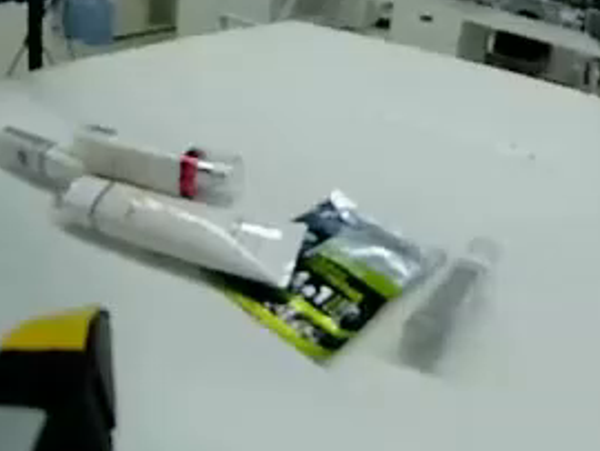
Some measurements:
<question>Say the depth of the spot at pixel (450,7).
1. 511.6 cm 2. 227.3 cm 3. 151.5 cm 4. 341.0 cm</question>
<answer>2</answer>
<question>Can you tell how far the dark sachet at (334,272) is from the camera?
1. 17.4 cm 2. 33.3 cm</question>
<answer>2</answer>
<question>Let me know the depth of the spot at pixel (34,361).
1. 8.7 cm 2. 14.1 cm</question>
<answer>1</answer>
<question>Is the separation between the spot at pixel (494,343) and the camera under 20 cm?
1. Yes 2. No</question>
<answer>2</answer>
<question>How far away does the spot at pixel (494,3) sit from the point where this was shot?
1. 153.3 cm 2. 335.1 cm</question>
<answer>2</answer>
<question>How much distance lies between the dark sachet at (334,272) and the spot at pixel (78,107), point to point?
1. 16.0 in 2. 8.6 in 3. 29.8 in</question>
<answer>1</answer>
